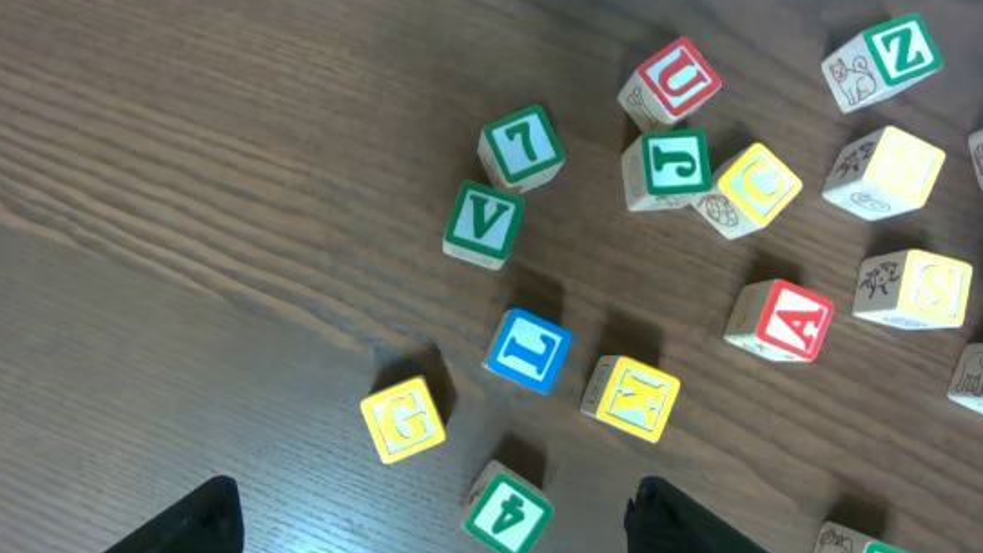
The axial distance from the jaws to the cube at 887,58 is 22.5 centimeters.
For alignment with the yellow block at 403,421, the direction of travel is left.
In the plane normal to the approach direction, the tool must move to align with the cube at 887,58 by 21.4 centimeters to the right and 5.5 centimeters up.
The axial distance from the jaws to the yellow block at 403,421 is 13.9 centimeters.
